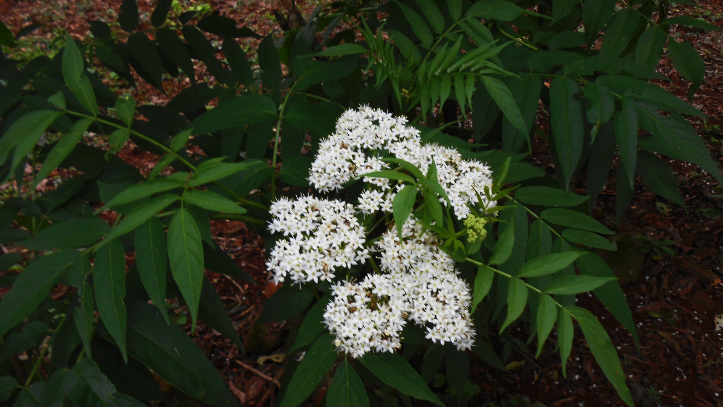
Depth of the white flower cluster @ (395,143) from the viewer?
Answer:
About 15.8 inches
Please identify which of the surface at (418,301) and the surface at (469,35) is nearest the camera.
Answer:
The surface at (418,301)
Could you work out the distance between the white flower cluster @ (395,143) and the surface at (640,98)?
Answer:
About 7.4 inches
Tell me the distance from the viewpoint to the surface at (640,98).
Answer:
About 16.4 inches
Work out how far the surface at (427,85) is from the surface at (469,35).
Answer:
About 3.5 inches
distance from camera to the surface at (427,85)?
Answer:
About 16.0 inches
